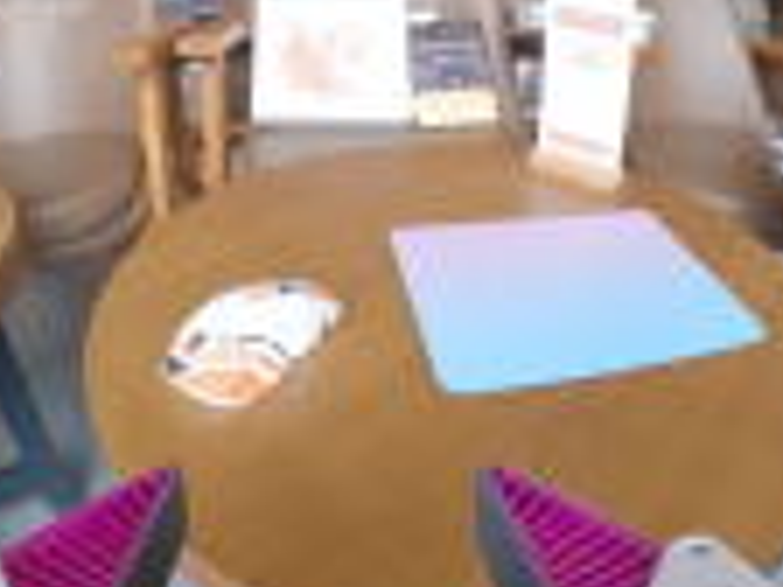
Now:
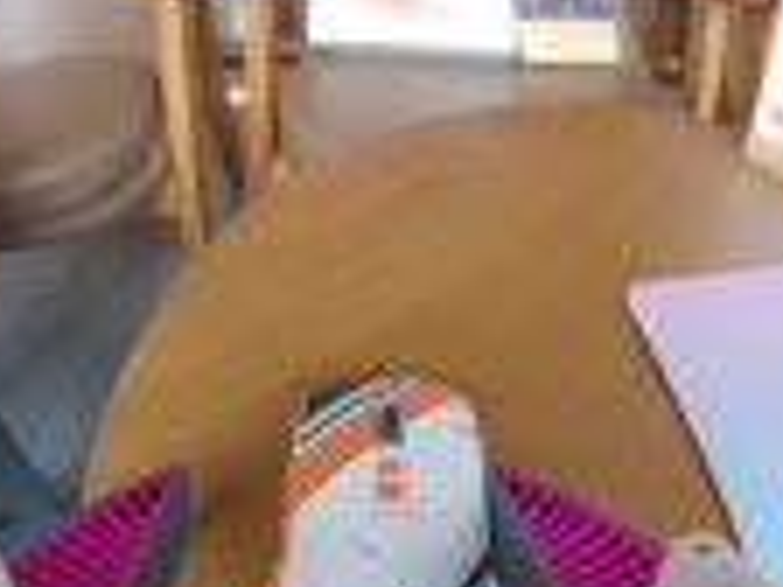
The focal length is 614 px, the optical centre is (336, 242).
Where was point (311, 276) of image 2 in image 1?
[218, 231]
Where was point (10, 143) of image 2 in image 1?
[31, 187]
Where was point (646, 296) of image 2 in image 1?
[406, 238]
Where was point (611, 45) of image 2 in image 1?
[492, 109]
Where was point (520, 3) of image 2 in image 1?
[417, 81]
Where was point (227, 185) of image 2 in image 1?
hidden
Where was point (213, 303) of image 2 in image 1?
[165, 243]
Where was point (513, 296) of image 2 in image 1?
[325, 236]
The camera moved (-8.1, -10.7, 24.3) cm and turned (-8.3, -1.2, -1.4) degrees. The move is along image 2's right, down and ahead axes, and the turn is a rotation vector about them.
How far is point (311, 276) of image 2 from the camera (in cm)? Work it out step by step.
In image 1: (218, 231)
Lens distortion: small
With the camera's turn undone = (218, 231) rotated by (8.3, 1.2, 1.4) degrees = (231, 139)
Disparity in y = 139 - 276 = -137 px
Pixels from centre = 139 - 242 = -103 px
Depth = (focal length * move down - pixels from centre * move ahead) / disparity = (614 * (-10.7) - (-103) * 24.3) / (-137) = (-6569.8 - (-2502.9)) / (-137) = -4066.9 / (-137) = 29.7 cm
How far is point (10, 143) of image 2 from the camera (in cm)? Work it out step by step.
In image 1: (31, 187)
Lens distortion: too large to triangulate
Estimated depth: about 64.1 cm
